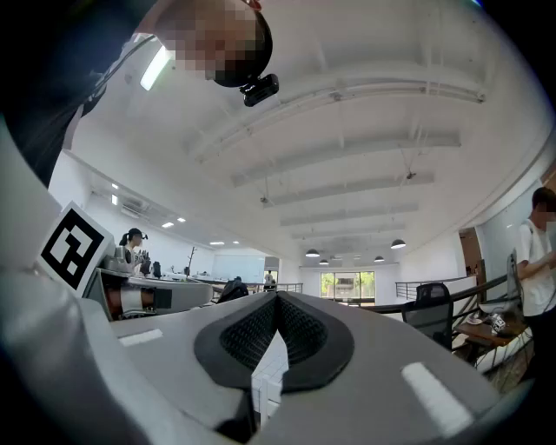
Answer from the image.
Which sits further from the lens, the surface at (347, 252) or the surface at (273, 237)?
the surface at (347, 252)
Is the camera more than 1 m away from the surface at (286, 153)? Yes or no?
yes
Under 1 m from the camera, the surface at (237, 141)? Yes or no?
no
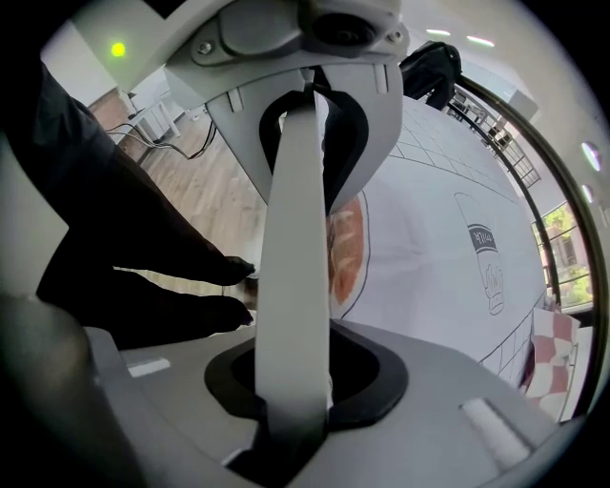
Which sits further from the lens, the surface at (292, 149) or the surface at (422, 164)?
the surface at (422, 164)
Is the camera more than 2.2 m away from the surface at (256, 202)? Yes or no?
no
Under 0.7 m from the camera, the surface at (221, 142)? Yes or no?
no
